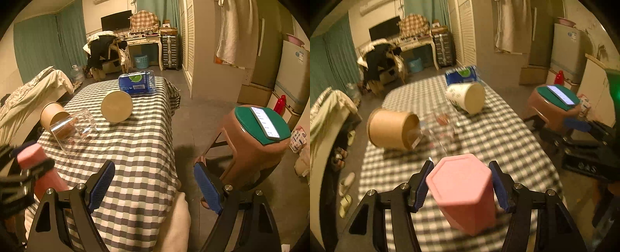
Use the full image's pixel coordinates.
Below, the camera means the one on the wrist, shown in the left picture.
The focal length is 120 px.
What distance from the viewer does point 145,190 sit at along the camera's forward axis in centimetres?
15.2

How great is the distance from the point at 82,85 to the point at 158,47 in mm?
1726

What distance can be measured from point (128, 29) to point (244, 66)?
2314mm

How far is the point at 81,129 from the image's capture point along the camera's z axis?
8.24 inches

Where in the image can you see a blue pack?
[137, 82]

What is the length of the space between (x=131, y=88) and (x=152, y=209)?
316mm

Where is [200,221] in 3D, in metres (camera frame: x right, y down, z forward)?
(0.246, 0.489, 0.465)

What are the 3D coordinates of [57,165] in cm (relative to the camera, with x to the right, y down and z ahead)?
(-21.1, 7.6, 18.6)

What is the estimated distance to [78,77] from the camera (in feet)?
6.964

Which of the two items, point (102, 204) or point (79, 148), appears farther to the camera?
point (79, 148)

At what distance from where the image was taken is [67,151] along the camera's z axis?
0.671 ft

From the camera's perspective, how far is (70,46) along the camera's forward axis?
208.1 cm

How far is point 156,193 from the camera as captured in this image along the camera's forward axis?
152mm

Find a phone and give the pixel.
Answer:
[265, 123]

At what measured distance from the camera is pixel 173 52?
6.015ft

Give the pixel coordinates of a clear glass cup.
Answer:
[73,126]

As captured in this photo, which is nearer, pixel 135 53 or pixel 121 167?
pixel 121 167

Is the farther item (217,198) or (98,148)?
(98,148)

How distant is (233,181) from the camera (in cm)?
34.4

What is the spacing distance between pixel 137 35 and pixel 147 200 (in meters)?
2.470
